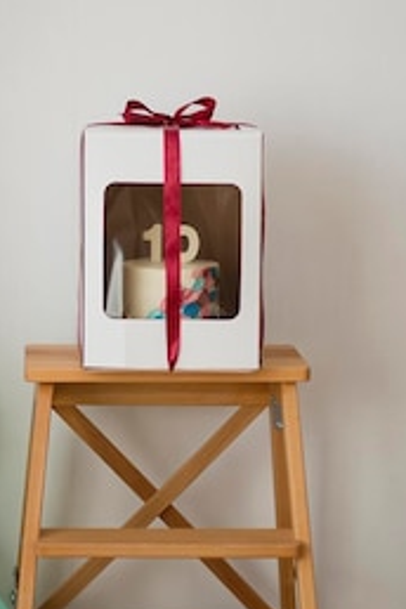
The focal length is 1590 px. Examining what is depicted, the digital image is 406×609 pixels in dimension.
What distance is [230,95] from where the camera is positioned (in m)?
2.60

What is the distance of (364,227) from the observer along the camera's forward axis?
2.65 m

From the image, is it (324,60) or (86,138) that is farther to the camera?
(324,60)

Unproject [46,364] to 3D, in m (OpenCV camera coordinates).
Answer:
(-0.23, 0.09, 2.28)

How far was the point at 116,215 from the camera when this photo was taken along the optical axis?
2.25m

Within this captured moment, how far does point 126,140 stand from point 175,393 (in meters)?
0.46

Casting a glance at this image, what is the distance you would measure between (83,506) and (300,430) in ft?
1.29

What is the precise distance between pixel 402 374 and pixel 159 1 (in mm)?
737

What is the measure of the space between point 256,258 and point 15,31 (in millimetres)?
619

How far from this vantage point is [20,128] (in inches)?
101

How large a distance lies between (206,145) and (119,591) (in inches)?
33.8

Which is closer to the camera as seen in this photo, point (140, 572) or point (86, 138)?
point (86, 138)

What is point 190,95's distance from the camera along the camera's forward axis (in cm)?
259

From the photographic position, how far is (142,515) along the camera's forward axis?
2526 mm

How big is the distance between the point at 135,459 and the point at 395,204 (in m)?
0.60

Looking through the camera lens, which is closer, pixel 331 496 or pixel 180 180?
pixel 180 180

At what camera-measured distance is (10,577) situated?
2.66m

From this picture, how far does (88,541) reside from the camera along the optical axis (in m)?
2.24

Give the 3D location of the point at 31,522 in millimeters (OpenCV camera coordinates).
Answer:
(-242, 310, 2251)

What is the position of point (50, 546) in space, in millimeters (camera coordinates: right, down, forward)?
(-213, 339, 2224)

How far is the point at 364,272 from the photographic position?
2662mm
